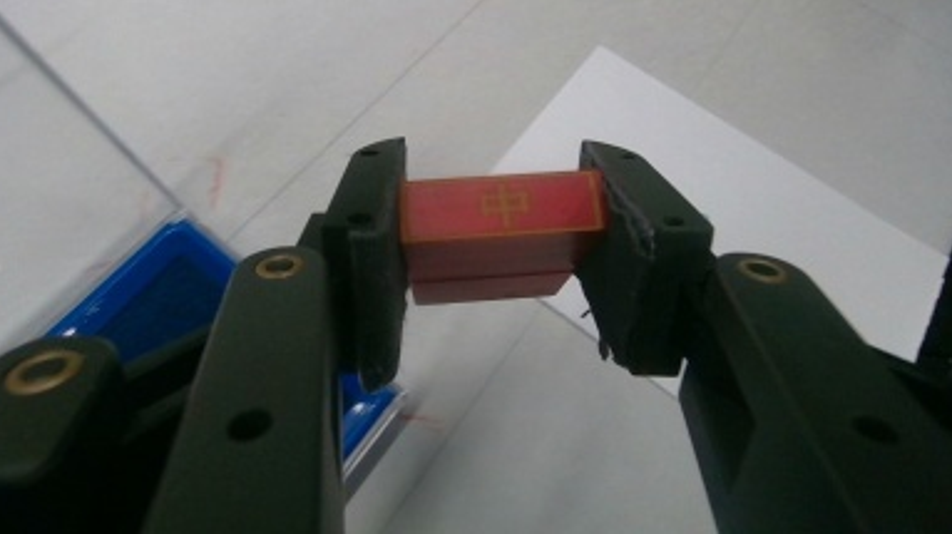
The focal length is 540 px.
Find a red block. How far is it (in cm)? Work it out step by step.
Pixel: (500, 232)
Edge pixels: (404, 243), (603, 230)
Apparent size = √((603 - 404)² + (243 - 230)²) = 199 px
Physical size ≈ 3.0 cm
Distance from the camera = focal length · physical size / apparent size = 540 · 3.0 / 199 = 8.1 cm
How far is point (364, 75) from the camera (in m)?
0.204
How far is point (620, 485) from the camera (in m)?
0.153
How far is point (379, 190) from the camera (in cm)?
8.0
